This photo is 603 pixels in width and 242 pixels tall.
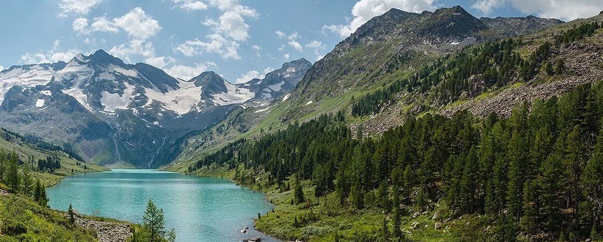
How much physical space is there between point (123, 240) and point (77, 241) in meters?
15.7

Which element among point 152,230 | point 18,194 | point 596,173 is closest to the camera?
point 152,230

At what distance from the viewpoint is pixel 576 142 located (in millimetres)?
65422

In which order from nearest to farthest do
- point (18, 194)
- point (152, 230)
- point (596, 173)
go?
point (152, 230), point (596, 173), point (18, 194)

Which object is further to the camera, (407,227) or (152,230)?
(407,227)

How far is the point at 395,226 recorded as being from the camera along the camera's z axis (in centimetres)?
6642

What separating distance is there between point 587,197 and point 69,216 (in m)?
69.2

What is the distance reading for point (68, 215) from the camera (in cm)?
6486

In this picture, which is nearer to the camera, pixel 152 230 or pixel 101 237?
pixel 152 230

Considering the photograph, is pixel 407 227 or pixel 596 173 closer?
pixel 596 173

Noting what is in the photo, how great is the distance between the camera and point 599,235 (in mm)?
54712

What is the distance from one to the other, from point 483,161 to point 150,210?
55239 millimetres

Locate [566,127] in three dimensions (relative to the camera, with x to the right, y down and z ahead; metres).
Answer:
(46.79, 1.14, 81.71)

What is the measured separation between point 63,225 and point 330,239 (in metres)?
40.3

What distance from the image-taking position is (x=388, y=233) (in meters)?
66.2

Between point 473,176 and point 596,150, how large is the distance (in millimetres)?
16768

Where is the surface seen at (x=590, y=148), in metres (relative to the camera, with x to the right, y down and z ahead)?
(48.36, 4.68, 77.46)

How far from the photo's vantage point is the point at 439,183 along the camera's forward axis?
80841 millimetres

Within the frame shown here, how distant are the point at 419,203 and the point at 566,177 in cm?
2282

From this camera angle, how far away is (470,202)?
227ft

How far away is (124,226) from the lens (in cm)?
7311

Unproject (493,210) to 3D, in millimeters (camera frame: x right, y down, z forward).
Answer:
(27309, 12816, 65249)

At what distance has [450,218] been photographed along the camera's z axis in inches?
2758
